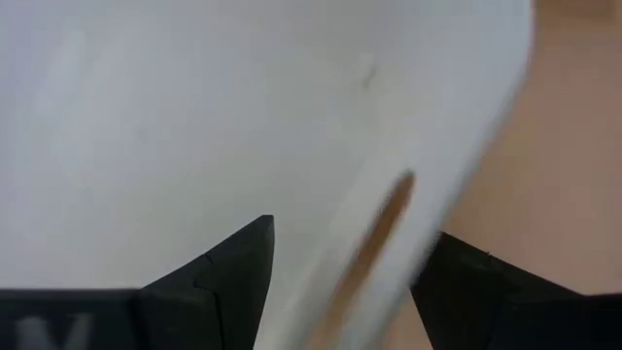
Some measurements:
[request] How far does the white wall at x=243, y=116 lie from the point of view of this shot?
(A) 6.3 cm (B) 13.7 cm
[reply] (B)
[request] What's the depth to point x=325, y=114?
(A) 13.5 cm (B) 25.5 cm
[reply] (A)
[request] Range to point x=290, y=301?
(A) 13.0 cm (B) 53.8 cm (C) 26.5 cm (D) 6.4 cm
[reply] (A)
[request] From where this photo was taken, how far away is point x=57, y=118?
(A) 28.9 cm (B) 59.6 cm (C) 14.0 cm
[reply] (C)
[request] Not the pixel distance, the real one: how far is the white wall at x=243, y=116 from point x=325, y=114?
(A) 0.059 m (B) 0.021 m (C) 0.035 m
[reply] (C)
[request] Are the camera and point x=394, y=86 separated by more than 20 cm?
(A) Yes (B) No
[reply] (B)
